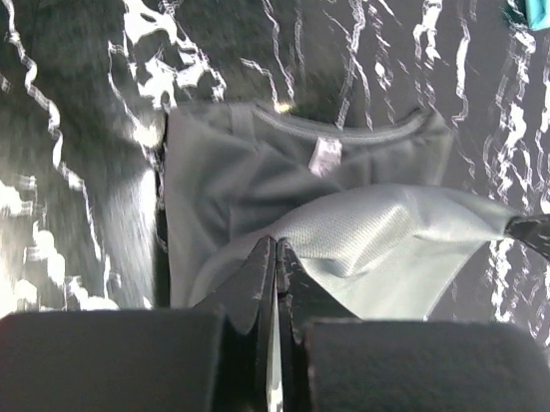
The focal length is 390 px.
real distance the spot at (275, 108) to the spot at (501, 112): 9.9 in
spatial distance the spot at (404, 15) to the spot at (308, 121): 4.5 in
real distance the spot at (98, 268) to the spot at (179, 249): 1.9 in
the spot at (521, 21) or the spot at (98, 268) in front: the spot at (98, 268)
the spot at (501, 112) vs the spot at (275, 108) closest: the spot at (275, 108)
estimated depth of the spot at (179, 249): 9.5 in
the spot at (404, 15) depth (from camera): 11.4 in
range to the spot at (308, 121): 10.8 in
